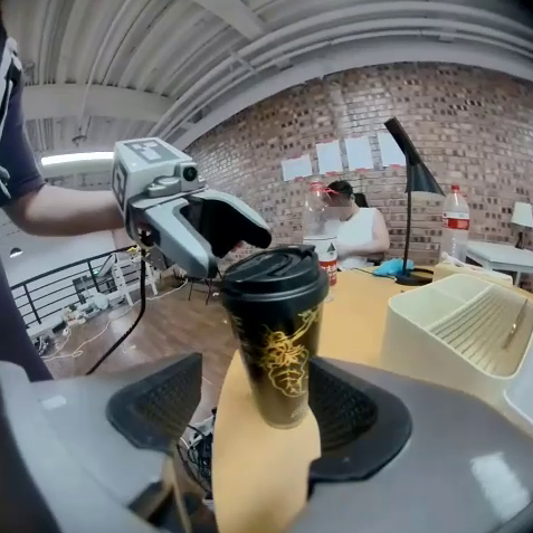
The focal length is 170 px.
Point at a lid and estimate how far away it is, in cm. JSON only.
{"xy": [287, 268], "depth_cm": 10.8}
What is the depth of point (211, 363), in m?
1.209
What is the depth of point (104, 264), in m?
2.215
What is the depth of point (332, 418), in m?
0.063
